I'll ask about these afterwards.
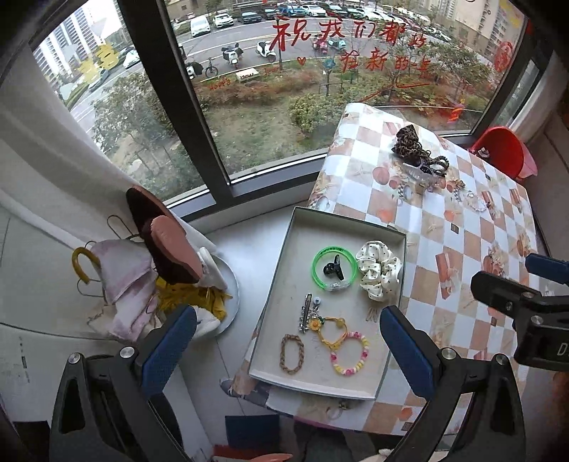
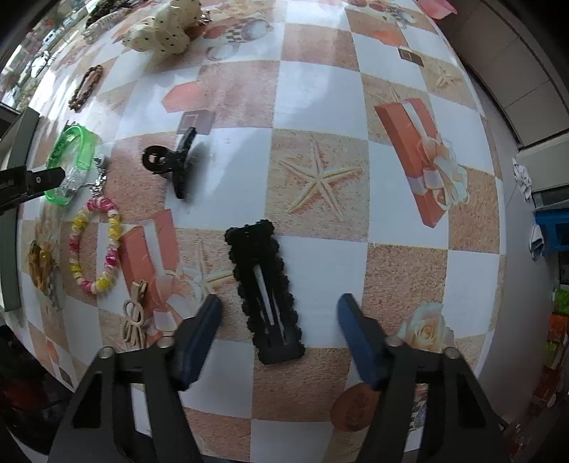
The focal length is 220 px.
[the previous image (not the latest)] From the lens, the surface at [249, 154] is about 78.6 cm away.
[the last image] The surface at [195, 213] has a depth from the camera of 12.4 cm.
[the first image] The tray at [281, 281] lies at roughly 36.7 cm from the camera.
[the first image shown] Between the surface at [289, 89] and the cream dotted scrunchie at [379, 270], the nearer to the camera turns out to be the cream dotted scrunchie at [379, 270].
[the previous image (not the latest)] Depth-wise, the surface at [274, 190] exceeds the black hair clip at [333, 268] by 57.4 cm.
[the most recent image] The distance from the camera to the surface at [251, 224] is 12.4 cm.
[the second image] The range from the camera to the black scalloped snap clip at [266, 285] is 11.8 cm.
